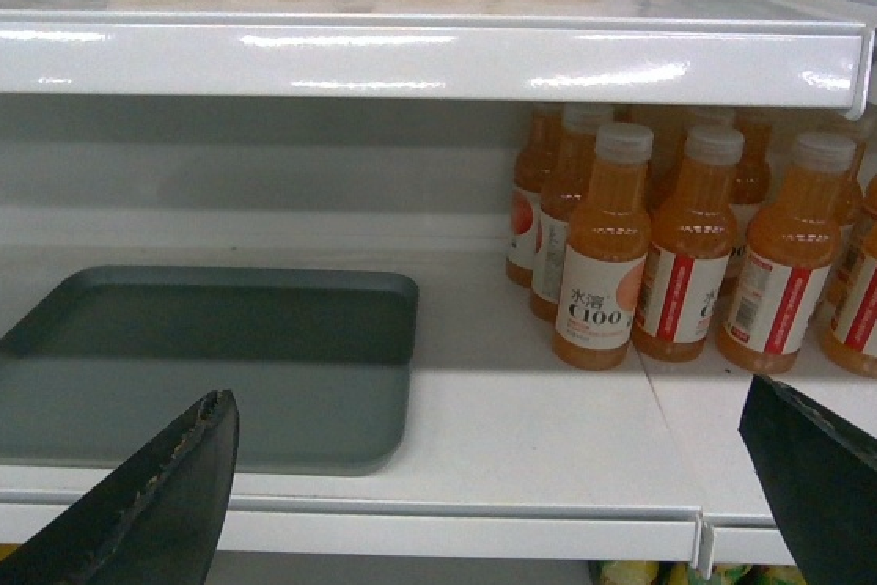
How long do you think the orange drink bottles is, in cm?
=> The span of the orange drink bottles along its longest direction is 19.4 cm.
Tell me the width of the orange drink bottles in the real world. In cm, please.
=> The orange drink bottles is approximately 6.2 cm in width.
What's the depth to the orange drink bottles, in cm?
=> Along the camera's viewing axis, the orange drink bottles is 48.2 cm out.
